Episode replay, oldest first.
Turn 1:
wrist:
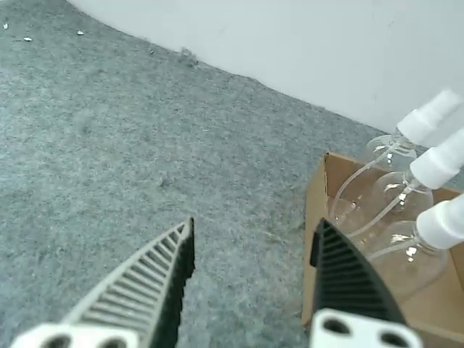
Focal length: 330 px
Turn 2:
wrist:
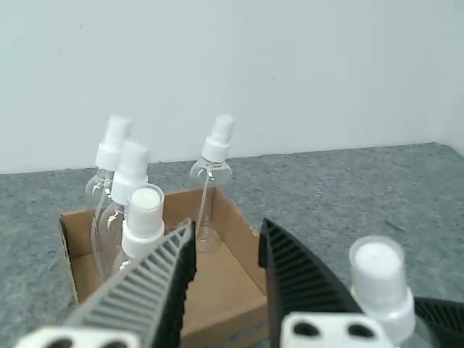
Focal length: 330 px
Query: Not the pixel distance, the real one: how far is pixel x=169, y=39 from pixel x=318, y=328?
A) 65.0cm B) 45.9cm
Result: B)
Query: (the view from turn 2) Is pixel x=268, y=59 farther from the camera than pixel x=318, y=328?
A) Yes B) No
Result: A)
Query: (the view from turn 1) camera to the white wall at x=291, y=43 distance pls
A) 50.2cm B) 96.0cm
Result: A)
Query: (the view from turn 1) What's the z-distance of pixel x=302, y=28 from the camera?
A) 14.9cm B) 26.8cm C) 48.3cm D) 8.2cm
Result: C)
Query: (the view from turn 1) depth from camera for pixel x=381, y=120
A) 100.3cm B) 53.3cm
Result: B)
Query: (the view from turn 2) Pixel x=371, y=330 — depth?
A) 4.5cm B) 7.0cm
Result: B)
